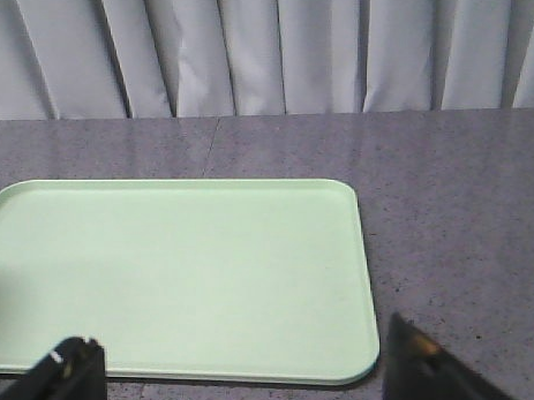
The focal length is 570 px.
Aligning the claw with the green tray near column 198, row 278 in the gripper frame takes 3.1 cm to the left and 14.6 cm down.
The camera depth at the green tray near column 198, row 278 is 48.1 cm.
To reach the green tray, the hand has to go left.
